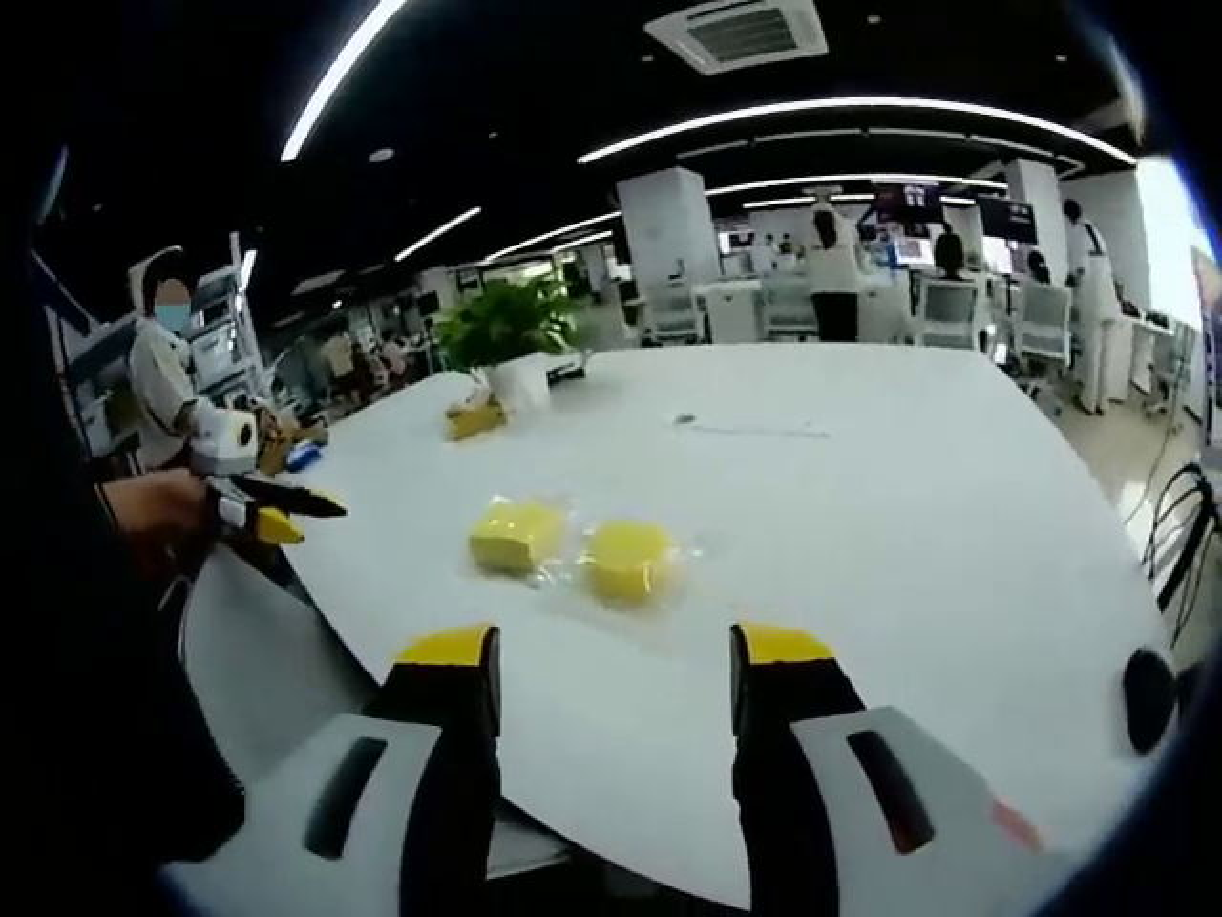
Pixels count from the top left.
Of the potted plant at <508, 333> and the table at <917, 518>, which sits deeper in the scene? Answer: The potted plant, it's more distant.
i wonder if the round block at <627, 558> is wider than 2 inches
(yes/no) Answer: Yes.
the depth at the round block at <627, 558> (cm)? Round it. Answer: It's about 34 centimeters away.
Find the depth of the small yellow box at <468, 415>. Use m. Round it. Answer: Approximately 0.85 meters.
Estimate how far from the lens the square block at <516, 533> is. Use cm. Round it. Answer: 40 centimeters, roughly.
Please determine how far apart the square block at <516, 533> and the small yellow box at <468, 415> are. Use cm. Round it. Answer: Roughly 53 centimeters in a straight line.
